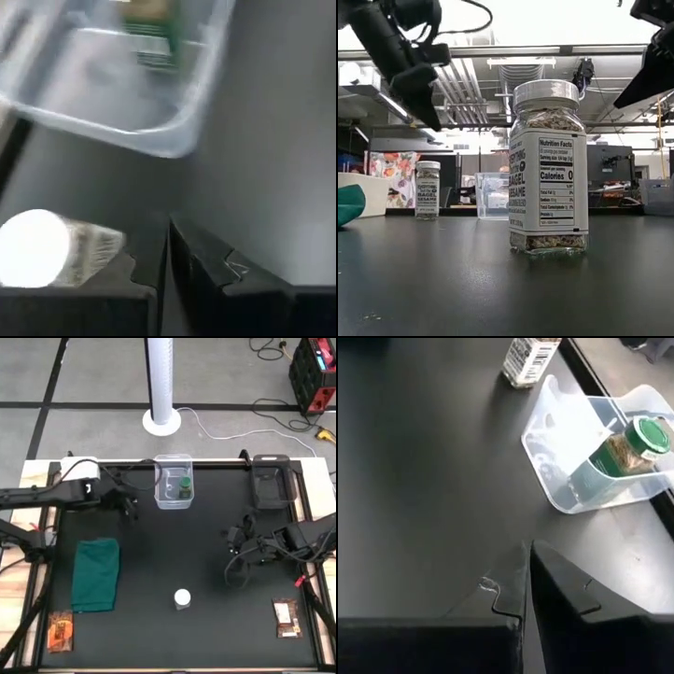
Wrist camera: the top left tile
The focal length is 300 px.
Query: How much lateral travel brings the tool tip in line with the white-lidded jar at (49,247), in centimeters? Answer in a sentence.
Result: Centering the tool tip on the white-lidded jar at (49,247) calls for a sideways translation of 6.0 centimeters to the left.
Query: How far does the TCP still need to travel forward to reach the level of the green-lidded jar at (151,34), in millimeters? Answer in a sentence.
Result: The gripper's remaining advance to be level with the green-lidded jar at (151,34) is 168 millimeters.
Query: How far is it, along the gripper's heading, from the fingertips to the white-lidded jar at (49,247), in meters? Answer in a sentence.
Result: The along-axis distance from the fingertips to the white-lidded jar at (49,247) works out to 0.044 meters.
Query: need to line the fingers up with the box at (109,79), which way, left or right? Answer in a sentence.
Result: Aligning the TCP with the box at (109,79) requires a shift to the left.
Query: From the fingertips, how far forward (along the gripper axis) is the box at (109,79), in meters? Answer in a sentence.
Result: The approach depth from the fingertips to the box at (109,79) is about 0.231 meters.
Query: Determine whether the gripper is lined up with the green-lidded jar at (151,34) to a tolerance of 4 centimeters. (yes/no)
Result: no
